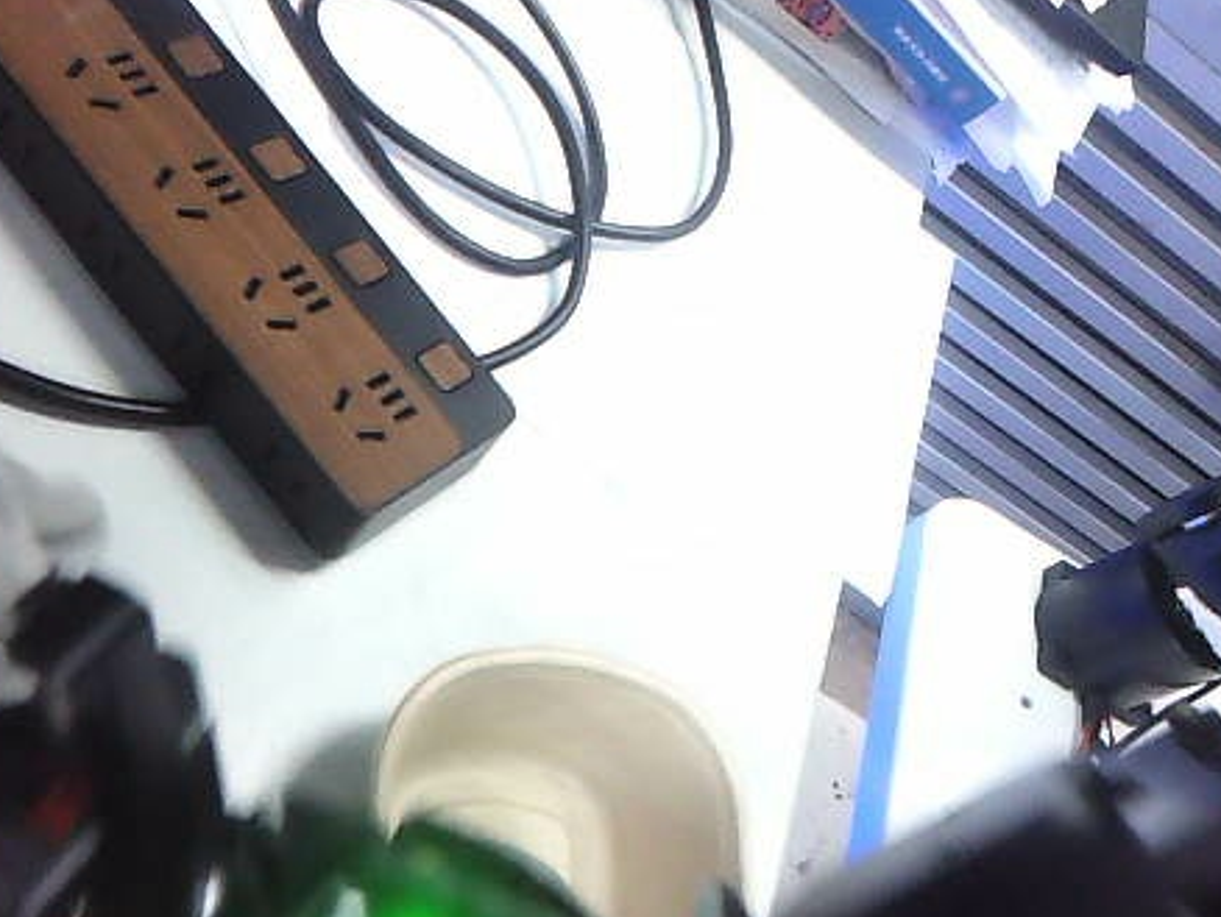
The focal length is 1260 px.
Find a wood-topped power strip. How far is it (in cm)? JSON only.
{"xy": [308, 349], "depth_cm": 37.0}
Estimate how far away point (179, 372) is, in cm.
37.6
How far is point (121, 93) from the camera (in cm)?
37.8
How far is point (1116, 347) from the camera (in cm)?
106.6
